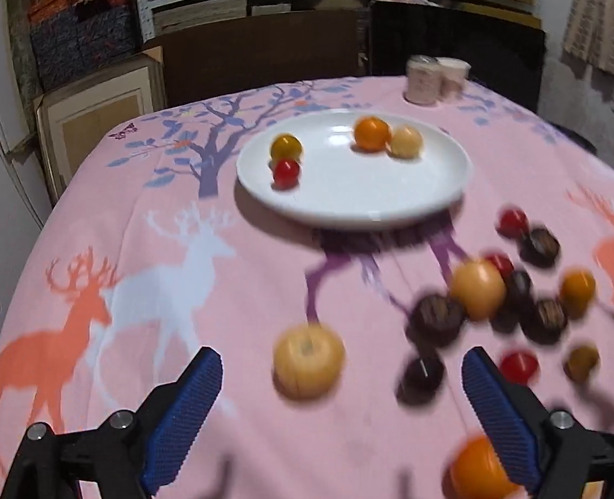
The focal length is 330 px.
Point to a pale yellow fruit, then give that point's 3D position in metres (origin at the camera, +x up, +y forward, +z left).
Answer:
(405, 141), at (0.130, 0.372, -0.116)

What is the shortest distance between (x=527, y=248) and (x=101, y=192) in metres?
0.51

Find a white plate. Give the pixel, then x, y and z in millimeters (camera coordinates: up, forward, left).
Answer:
(373,201), at (48, 329, -67)

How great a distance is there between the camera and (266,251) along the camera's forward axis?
0.29 meters

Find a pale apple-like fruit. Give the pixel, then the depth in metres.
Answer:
(309, 363), 0.182 metres

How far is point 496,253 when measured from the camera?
9.52 inches

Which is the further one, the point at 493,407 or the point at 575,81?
the point at 575,81

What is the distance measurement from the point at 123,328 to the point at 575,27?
195.0 centimetres

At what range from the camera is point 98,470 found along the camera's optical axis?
0.05 m

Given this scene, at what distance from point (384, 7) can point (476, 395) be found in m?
1.45

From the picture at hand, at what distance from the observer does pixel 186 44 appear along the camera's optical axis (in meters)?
1.12

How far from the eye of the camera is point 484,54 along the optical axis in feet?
4.03

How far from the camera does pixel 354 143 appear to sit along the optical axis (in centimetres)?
42.5

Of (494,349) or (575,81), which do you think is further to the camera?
(575,81)

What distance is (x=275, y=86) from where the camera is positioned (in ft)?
2.17

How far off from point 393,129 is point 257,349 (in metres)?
0.35

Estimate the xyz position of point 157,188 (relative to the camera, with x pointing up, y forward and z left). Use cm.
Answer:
(7.8, 38.8, 19.0)

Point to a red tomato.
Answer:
(286,172)

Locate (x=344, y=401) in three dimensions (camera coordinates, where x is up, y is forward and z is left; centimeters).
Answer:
(-9.3, 19.0, -2.2)

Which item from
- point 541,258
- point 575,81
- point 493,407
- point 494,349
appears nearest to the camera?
point 493,407

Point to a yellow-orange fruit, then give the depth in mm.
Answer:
(287, 146), 368 mm

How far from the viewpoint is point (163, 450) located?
6.5 cm
